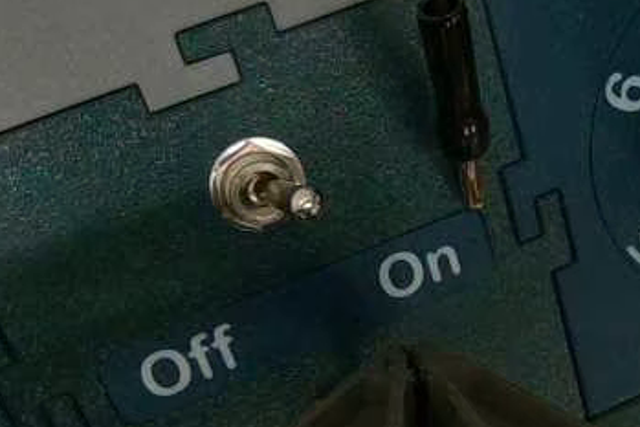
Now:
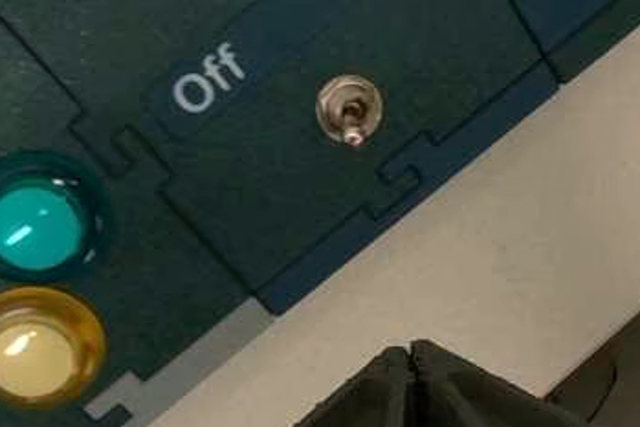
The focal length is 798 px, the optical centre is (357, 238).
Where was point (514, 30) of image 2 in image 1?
[565, 385]
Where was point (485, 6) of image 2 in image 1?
[542, 352]
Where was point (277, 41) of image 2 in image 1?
[290, 336]
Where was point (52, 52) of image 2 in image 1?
out of view
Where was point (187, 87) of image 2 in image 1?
[160, 364]
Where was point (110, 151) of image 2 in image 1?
[32, 417]
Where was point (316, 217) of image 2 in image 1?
out of view
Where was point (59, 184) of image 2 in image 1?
out of view
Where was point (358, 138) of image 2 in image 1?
out of view
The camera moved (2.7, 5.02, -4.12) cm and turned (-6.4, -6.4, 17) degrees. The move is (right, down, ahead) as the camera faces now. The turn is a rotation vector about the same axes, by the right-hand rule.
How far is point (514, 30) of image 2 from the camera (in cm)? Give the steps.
Same point in image 1: (565, 385)
Lens distortion: small
Corrected for the turn = (565, 385) rotated by (6.4, 6.4, -17) degrees = (682, 217)
Parallax in y = 217 - 30 = 187 px
Pixels from centre = 217 - 238 = -21 px
Depth = (focal length × move down - pixels from centre × move ahead) / parallax = (798 × 5.02 - (-21) × (-4.12)) / 187 = (4005.96 - 86.52) / 187 = 3919.44 / 187 = 21.0 cm
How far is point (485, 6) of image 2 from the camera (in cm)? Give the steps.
Same point in image 1: (542, 352)
Lens distortion: small
Corrected for the turn = (542, 352) rotated by (6.4, 6.4, -17) degrees = (649, 192)
Parallax in y = 192 - 6 = 186 px
Pixels from centre = 192 - 238 = -46 px
Depth = (focal length × move down - pixels from centre × move ahead) / parallax = (798 × 5.02 - (-46) × (-4.12)) / 186 = (4005.96 - 189.52) / 186 = 3816.44 / 186 = 20.5 cm
